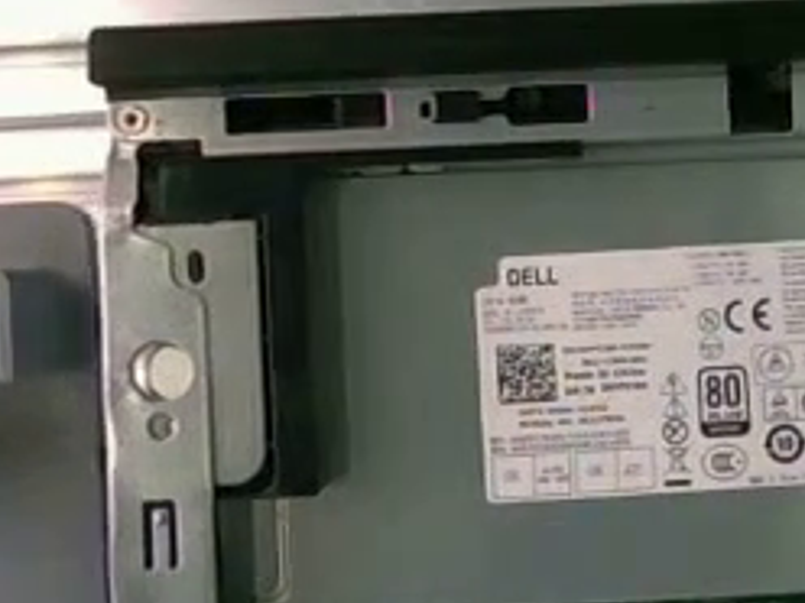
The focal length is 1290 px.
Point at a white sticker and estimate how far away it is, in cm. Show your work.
Location: (644, 377)
Opposite edges: (692, 249), (707, 491)
Apparent size = sqrt((707 - 692)^2 + (491 - 249)^2) = 242 px
True size ≈ 4.2 cm
Distance = focal length * true size / apparent size = 1290 * 4.2 / 242 = 22.4 cm
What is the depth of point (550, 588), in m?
0.221
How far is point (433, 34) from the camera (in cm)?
21.1
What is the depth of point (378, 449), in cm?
22.0
